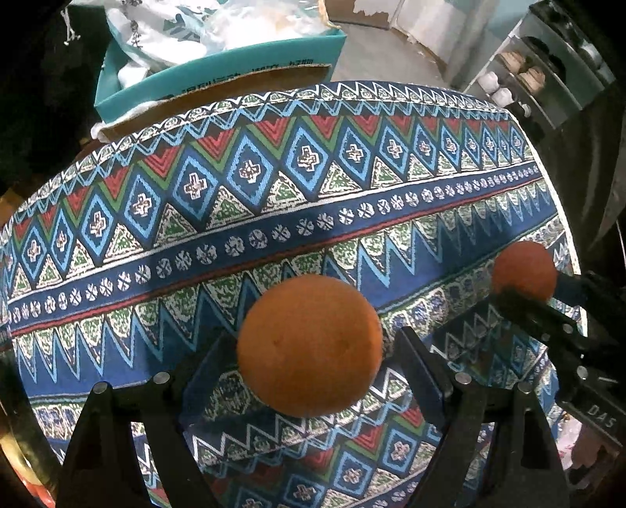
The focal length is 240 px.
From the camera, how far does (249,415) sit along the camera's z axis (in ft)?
0.370

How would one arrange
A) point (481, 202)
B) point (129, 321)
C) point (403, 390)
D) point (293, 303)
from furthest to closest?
point (481, 202) → point (403, 390) → point (129, 321) → point (293, 303)

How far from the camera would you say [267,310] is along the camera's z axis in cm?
8.6

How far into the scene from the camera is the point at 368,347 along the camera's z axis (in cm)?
8.6

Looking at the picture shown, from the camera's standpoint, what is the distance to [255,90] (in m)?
0.266

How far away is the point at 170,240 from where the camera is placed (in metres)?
0.122

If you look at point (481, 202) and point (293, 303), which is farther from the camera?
point (481, 202)

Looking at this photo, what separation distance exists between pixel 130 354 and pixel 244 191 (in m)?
0.119

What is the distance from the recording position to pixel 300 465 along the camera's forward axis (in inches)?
4.31

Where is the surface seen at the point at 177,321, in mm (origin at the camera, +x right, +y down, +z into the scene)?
(-75, 32, 116)

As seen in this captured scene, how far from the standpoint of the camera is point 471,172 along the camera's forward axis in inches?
7.08

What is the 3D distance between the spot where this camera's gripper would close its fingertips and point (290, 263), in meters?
0.037

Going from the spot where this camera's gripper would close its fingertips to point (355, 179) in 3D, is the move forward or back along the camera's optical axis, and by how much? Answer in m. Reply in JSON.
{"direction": "forward", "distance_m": 0.021}

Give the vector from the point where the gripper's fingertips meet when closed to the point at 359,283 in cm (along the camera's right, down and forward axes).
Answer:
(3.0, -2.3, 1.3)

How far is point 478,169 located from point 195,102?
0.340 m

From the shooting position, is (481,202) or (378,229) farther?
(481,202)

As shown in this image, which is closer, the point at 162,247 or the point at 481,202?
the point at 162,247

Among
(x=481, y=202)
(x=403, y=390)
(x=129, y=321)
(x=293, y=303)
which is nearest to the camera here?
(x=293, y=303)

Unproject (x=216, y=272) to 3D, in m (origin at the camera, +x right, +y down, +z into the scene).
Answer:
(-0.053, 0.005, 0.127)

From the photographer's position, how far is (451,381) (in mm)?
69

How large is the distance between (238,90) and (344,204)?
25.1cm

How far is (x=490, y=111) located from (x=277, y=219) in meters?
0.293

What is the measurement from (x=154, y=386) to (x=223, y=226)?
9.4 centimetres

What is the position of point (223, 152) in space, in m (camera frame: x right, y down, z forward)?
(-0.052, -0.066, 0.125)

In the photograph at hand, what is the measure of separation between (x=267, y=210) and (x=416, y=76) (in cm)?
122.1

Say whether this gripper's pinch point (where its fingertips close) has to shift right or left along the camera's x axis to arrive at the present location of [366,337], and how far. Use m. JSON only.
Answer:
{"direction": "right", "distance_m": 0.021}

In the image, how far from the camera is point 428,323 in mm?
147
